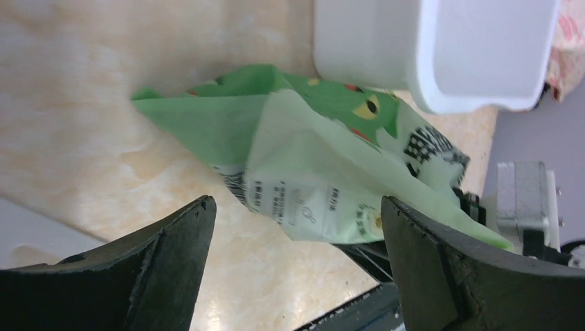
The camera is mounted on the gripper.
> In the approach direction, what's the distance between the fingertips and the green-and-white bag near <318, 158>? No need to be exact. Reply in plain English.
The axial distance from the jaws to the green-and-white bag near <318, 158> is 0.03 m.
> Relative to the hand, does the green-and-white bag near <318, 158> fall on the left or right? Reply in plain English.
Relative to my fingers, the green-and-white bag near <318, 158> is on my right.
